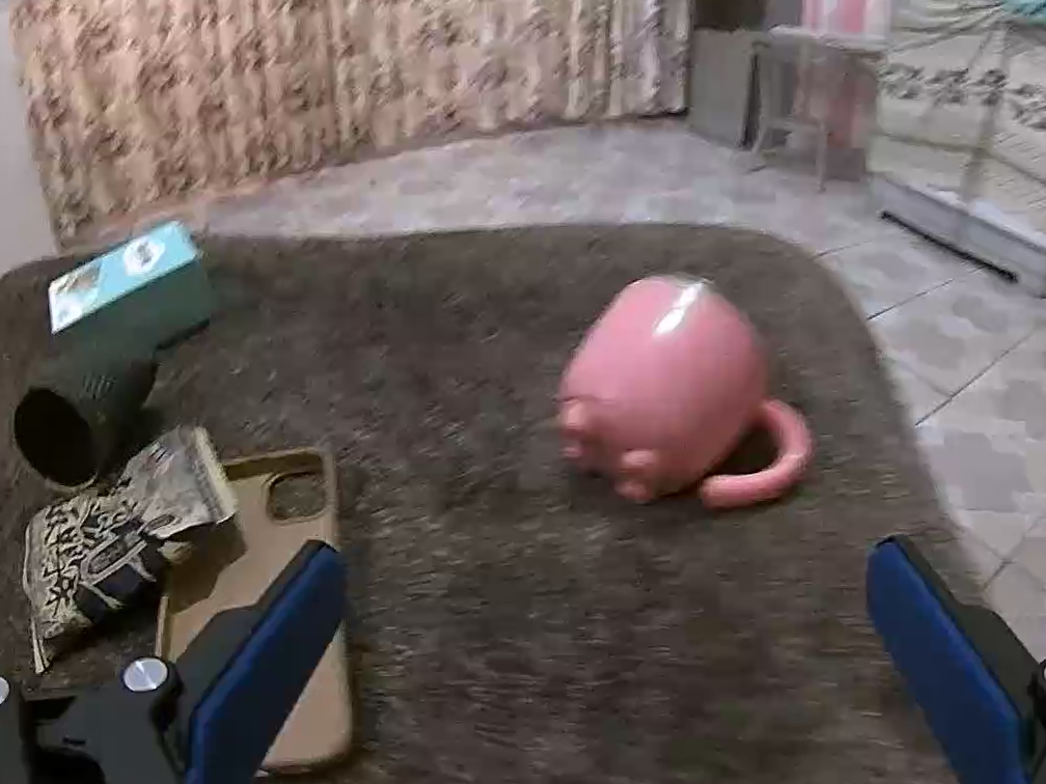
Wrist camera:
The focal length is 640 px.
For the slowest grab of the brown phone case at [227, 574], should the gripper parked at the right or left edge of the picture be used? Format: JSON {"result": "right"}
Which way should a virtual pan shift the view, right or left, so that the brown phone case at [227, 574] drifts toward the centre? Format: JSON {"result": "left"}
